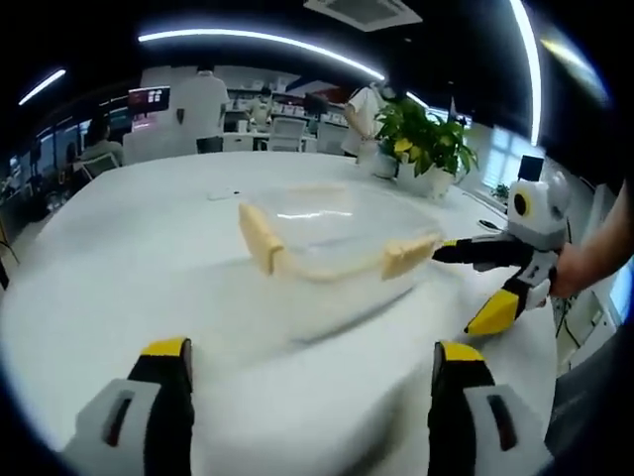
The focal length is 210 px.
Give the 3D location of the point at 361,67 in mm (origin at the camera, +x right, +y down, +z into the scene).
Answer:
(1104, -4200, 3541)

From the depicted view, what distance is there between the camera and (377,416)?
9.4 cm

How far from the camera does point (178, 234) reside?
225 millimetres

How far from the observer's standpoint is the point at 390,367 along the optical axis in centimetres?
12.7

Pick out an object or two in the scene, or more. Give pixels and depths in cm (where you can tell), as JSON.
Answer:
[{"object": "white pot", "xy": [420, 180], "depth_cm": 59.7}, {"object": "plain white table", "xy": [119, 258]}, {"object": "plant", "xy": [426, 133], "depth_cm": 50.4}]

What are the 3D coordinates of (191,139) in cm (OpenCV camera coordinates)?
(-139.7, -120.4, 186.0)

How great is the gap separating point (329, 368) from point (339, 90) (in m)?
6.771

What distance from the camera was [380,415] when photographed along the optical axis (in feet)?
0.310

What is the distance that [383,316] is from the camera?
171 millimetres

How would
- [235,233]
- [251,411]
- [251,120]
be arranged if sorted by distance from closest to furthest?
[251,411], [235,233], [251,120]

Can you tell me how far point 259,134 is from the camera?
254.2cm

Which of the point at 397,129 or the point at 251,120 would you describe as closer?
the point at 397,129

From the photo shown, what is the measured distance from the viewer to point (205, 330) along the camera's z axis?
0.129m

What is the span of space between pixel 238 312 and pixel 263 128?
4460 millimetres

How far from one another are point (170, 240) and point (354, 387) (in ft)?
0.802

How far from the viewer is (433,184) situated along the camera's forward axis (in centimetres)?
57.4

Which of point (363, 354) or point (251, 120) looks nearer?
point (363, 354)

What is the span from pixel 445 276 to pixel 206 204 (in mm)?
376
